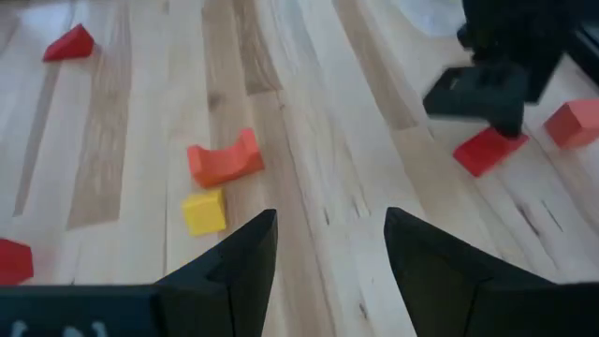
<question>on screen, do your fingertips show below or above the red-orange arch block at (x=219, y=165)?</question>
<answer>In the image, the fingertips are below the red-orange arch block at (x=219, y=165).</answer>
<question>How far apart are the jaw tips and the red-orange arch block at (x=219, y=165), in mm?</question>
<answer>Distance is 190 mm.</answer>
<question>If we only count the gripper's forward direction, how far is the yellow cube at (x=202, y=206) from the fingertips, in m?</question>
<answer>Roughly 0.133 m.</answer>
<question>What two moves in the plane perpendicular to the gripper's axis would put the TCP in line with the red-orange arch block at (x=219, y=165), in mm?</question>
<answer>Go 88 mm left and 37 mm down.</answer>
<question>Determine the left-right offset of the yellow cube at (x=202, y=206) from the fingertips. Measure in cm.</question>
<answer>9.7 cm left.</answer>
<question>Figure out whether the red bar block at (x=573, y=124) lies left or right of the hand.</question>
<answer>From what I can see, right.</answer>
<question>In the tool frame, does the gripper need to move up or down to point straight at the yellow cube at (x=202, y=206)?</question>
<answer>It's down.</answer>
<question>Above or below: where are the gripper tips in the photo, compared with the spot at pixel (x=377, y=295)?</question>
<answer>In the photo, the gripper tips are above the spot at pixel (x=377, y=295).</answer>
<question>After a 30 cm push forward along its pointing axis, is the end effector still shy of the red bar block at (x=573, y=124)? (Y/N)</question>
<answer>N.</answer>
